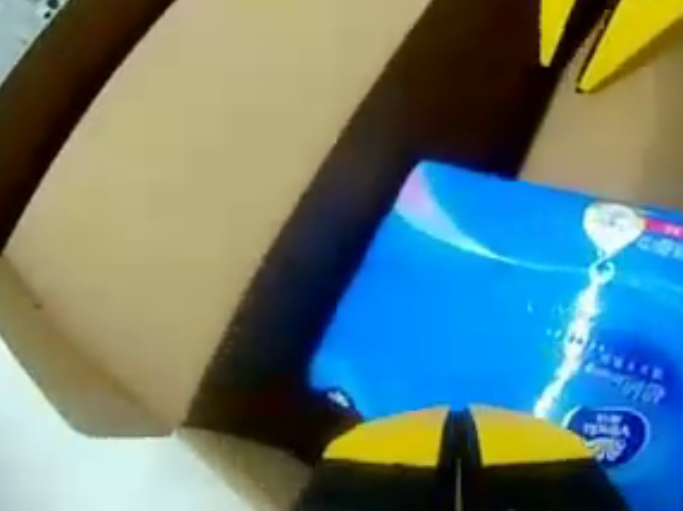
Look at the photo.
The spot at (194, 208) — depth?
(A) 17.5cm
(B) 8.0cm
A
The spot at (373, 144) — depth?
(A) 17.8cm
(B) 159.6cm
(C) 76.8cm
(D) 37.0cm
A
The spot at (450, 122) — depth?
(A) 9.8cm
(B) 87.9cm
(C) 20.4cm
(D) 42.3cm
C
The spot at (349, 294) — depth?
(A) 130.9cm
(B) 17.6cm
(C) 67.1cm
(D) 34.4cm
B
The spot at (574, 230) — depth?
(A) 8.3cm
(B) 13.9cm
B
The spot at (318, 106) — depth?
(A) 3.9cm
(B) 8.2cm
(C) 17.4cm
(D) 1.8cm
C
